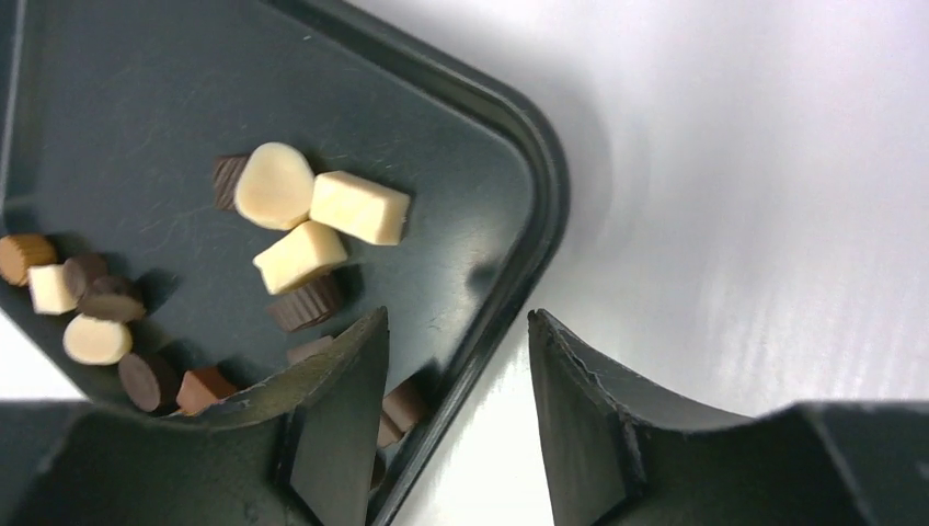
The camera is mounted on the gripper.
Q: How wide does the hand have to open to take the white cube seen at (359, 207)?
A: 22 mm
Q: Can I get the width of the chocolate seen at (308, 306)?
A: 16 mm
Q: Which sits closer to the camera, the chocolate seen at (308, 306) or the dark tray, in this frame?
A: the chocolate
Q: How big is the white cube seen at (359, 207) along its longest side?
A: 37 mm
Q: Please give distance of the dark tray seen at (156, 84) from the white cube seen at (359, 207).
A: 144 mm
